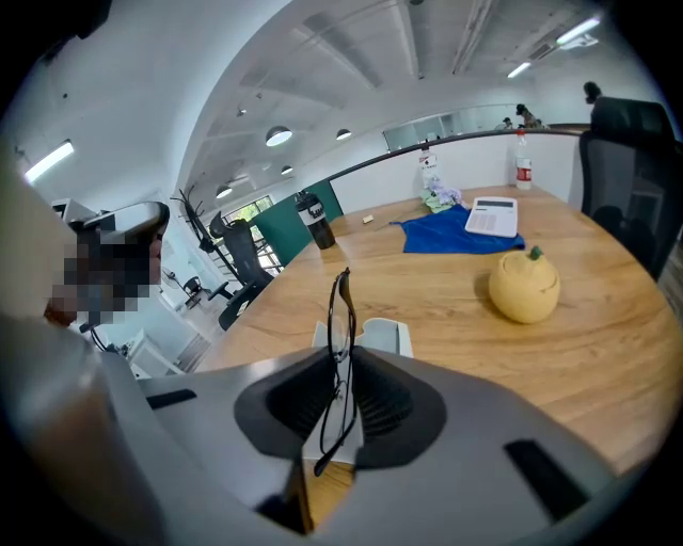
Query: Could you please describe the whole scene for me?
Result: A gripper is holding a pair of dark-framed glasses over a wooden table in a bright, white-walled office. On the table are a dark tumbler, a blue cloth with a white calculator on it, some artificial-looking flowers, a bottle with a red label and a round yellow container with a green knob on top. Black office chairs and hanging lamps can be seen around the room.
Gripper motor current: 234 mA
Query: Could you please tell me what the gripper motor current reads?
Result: The gripper motor current reads 234 mA.
Query: Range to the point at (x=286, y=243), in feet? Roughly is fine. Format: JSON
Result: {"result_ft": 4}
Query: Identify whichever of the point at (x=215, y=327) and the worktop at (x=458, y=319) lies farther from the camera. Format: JSON
Result: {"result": "point at (x=215, y=327)"}
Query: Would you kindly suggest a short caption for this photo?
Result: Gripper holding glasses above an office table
Query: Is the point at (x=450, y=323) nearer the camera than the point at (x=234, y=324) is? Format: JSON
Result: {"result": true}
